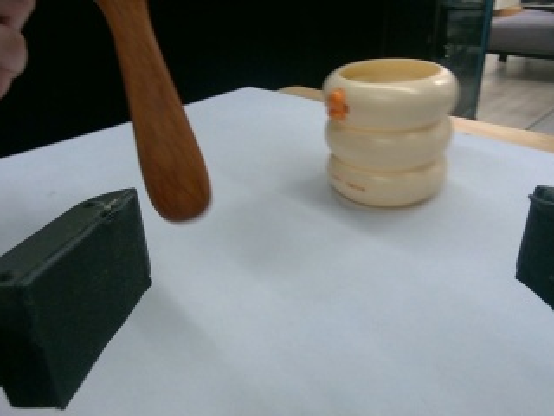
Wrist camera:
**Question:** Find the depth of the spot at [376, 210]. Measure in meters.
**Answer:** 0.303

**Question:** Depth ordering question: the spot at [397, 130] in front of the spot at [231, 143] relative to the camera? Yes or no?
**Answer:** Yes.

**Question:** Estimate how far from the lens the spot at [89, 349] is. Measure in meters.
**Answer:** 0.072

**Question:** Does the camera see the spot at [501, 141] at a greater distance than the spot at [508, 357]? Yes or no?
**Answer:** Yes.

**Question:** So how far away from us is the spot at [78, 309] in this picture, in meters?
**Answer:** 0.070

